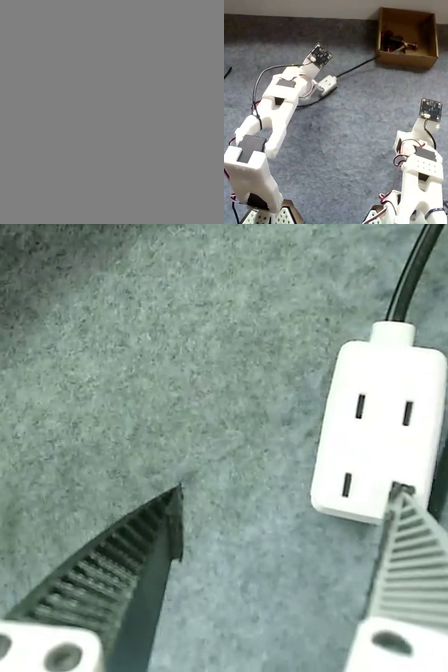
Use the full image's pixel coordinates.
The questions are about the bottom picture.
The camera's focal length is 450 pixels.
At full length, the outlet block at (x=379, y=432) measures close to 59 mm.
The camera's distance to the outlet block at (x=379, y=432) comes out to 123 mm.
